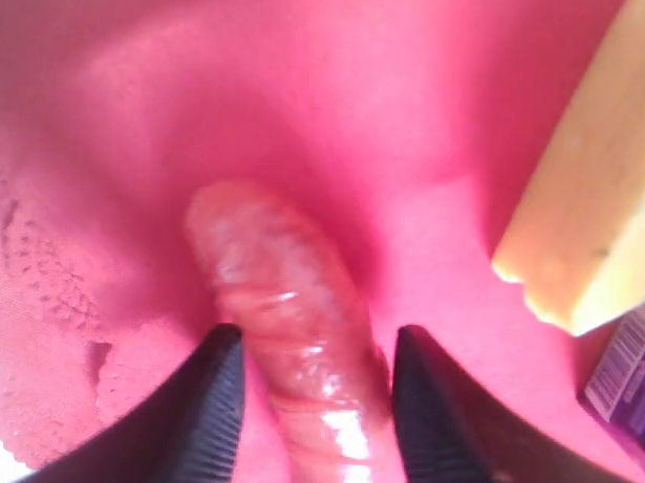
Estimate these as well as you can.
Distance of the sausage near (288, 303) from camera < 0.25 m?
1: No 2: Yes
2: Yes
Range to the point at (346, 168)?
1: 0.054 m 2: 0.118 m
2: 0.118 m
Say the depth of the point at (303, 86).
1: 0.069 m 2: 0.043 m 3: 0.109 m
3: 0.109 m
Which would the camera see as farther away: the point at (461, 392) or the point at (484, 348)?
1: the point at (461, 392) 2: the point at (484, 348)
2: the point at (484, 348)
